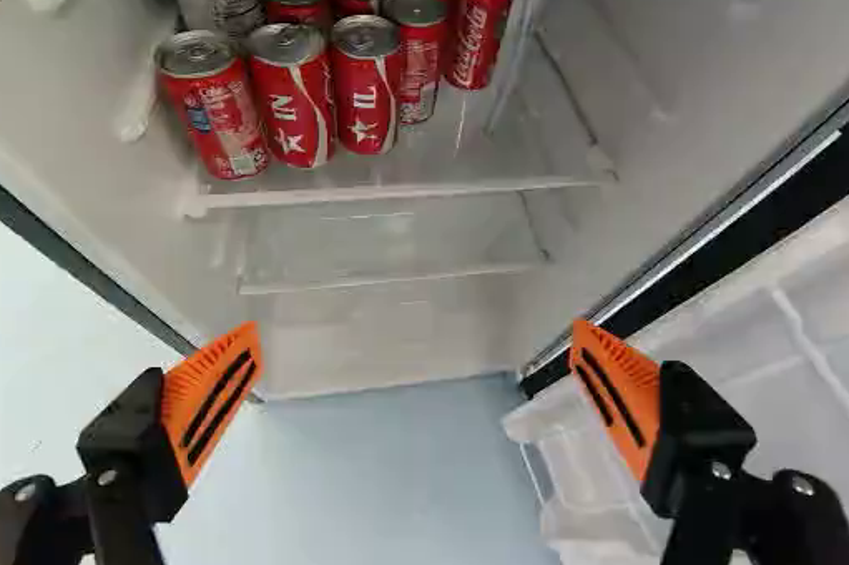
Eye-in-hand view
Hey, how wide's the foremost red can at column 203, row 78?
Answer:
My estimate is 52 mm.
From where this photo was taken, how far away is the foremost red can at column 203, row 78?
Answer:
Somewhere near 262 mm.
